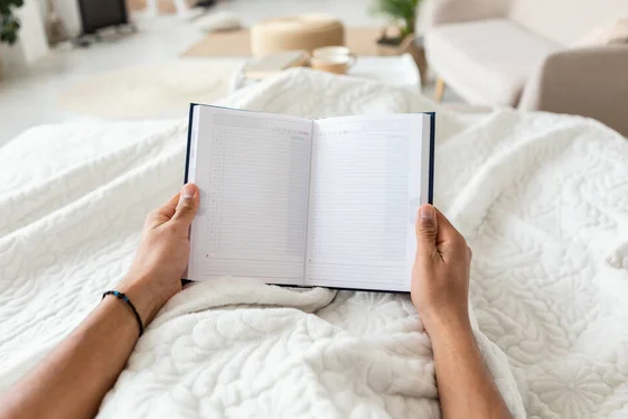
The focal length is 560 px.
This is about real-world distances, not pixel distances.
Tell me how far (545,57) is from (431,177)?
1273 millimetres

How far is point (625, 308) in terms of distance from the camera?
2.59 ft

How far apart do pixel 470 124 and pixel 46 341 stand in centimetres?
93

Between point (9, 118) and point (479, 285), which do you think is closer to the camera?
point (479, 285)

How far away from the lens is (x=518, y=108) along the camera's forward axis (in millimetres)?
2067

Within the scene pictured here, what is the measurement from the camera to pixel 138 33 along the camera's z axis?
492cm

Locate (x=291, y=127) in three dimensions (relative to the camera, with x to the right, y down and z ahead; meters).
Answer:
(-0.04, -0.13, 0.91)

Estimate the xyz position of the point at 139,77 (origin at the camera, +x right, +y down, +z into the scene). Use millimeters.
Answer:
(-1114, -839, 3544)

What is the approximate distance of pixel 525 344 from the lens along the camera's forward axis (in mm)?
773

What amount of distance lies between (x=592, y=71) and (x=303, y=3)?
4.55 m

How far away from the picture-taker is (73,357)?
2.04 feet

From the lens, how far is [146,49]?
4327 millimetres

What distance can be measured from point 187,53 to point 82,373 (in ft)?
12.6

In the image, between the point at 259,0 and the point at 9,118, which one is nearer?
the point at 9,118

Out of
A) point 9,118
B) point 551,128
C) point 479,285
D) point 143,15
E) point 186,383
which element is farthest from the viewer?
point 143,15

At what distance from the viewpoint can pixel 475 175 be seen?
3.48ft

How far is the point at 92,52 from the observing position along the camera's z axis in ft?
14.0

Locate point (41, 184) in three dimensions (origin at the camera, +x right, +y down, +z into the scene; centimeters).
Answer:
(-50, -5, 101)

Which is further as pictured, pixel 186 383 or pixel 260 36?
pixel 260 36

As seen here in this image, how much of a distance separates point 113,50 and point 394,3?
223 cm

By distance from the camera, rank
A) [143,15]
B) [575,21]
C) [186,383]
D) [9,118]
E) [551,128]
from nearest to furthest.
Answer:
[186,383], [551,128], [575,21], [9,118], [143,15]

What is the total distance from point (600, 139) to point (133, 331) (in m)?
0.95

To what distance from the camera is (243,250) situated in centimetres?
85
